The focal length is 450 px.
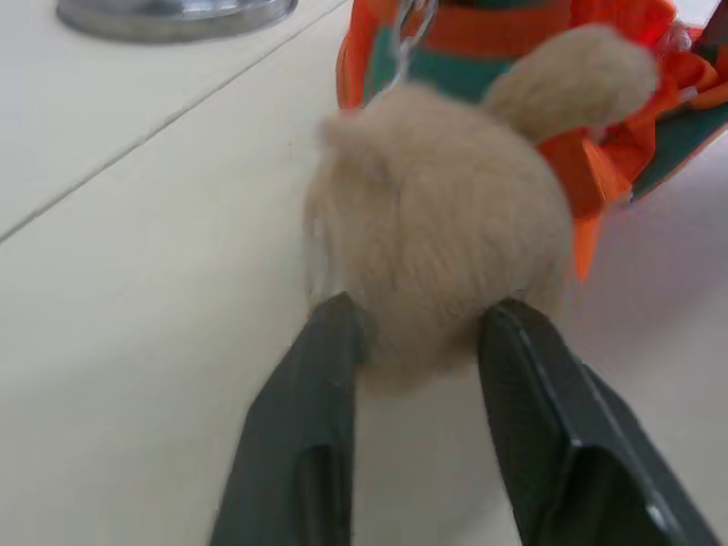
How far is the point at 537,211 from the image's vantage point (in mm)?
89

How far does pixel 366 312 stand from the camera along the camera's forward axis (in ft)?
0.31

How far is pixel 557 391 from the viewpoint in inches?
2.56

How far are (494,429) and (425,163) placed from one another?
5.3 cm

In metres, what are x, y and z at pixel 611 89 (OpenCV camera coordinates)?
(0.056, -0.042, 0.100)

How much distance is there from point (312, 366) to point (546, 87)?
0.08 metres

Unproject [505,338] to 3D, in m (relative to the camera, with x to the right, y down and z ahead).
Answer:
(0.025, 0.011, 0.078)

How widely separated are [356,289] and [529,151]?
4.7cm

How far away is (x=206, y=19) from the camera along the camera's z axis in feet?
1.23

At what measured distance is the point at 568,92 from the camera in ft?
0.33

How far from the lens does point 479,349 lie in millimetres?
91

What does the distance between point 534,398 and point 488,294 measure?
2.6 centimetres

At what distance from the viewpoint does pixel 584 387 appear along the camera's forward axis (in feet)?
0.22

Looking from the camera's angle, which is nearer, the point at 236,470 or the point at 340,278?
the point at 236,470

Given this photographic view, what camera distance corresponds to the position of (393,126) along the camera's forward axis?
97 millimetres

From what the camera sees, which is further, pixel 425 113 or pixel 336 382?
pixel 425 113

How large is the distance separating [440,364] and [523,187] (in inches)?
1.57

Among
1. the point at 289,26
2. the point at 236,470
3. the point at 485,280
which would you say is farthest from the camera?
the point at 289,26

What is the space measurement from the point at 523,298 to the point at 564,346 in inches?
0.76

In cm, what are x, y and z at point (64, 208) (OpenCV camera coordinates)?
(-15.8, -3.5, 23.4)

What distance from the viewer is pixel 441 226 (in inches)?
3.47

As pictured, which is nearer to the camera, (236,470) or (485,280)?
(236,470)

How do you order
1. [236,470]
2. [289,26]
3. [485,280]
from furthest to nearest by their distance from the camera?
1. [289,26]
2. [485,280]
3. [236,470]
